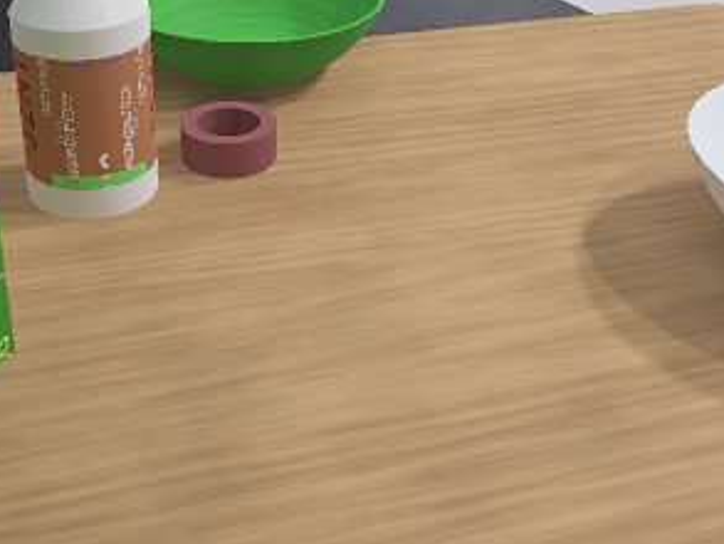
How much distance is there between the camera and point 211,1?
673 millimetres

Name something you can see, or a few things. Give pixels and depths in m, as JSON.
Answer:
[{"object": "bottle", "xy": [85, 72], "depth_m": 0.446}]

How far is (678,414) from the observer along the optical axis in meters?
0.397

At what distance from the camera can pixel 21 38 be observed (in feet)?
1.459

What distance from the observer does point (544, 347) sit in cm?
42.4

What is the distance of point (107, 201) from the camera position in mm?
483

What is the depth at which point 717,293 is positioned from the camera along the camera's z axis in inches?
18.13

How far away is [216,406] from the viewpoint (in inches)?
15.23
